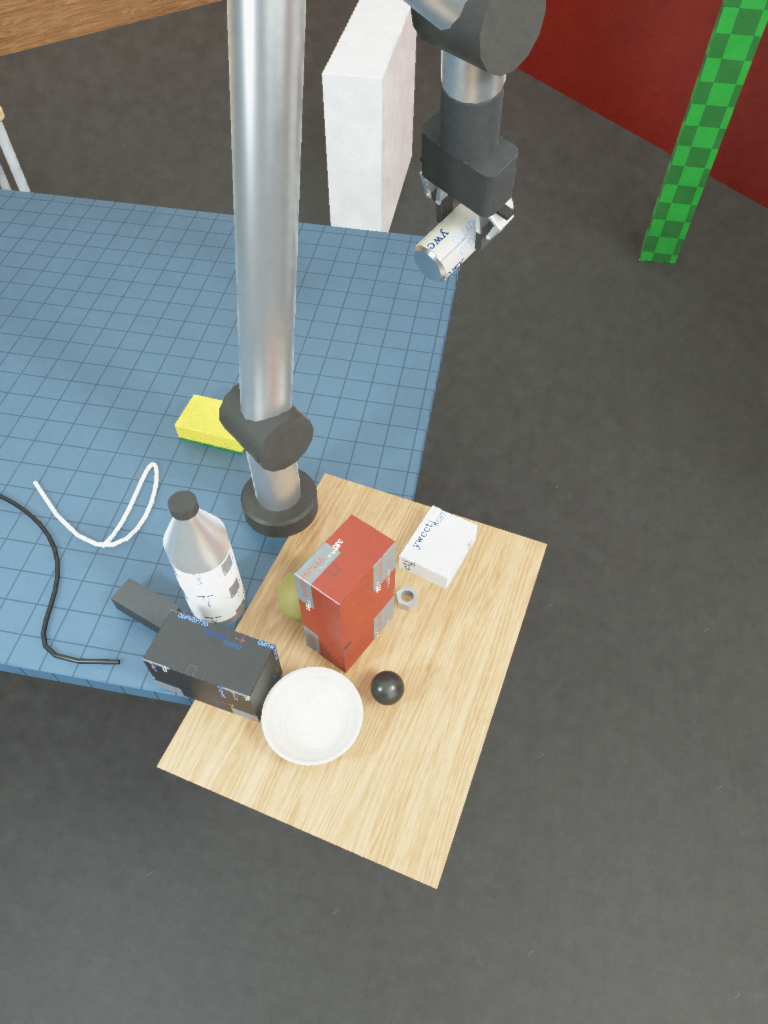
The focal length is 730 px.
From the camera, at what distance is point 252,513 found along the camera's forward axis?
3.206 ft

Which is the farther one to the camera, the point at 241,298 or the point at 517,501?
the point at 517,501

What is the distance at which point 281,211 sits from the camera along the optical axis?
66.1 cm

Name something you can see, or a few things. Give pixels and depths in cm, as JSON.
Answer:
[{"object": "box", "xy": [438, 546], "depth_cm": 95.6}]

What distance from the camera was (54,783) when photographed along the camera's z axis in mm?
1388

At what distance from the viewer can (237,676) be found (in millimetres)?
796

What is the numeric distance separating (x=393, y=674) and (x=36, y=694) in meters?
0.986

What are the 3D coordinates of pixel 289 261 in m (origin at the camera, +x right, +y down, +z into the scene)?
(-0.091, -0.242, 0.706)

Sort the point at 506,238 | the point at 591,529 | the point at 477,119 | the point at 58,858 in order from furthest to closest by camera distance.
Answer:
the point at 506,238, the point at 591,529, the point at 58,858, the point at 477,119

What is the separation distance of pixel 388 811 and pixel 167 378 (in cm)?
75.1

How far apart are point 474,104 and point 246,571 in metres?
0.601

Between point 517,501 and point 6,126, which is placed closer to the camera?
point 517,501

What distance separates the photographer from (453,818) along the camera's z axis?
2.576 feet

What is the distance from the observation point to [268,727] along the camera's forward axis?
32.33 inches

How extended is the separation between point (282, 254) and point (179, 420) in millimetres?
449

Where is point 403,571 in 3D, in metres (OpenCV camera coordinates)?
(0.026, 0.079, 0.966)

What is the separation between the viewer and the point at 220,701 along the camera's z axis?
83.1 cm

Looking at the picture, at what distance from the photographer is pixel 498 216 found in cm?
82.3
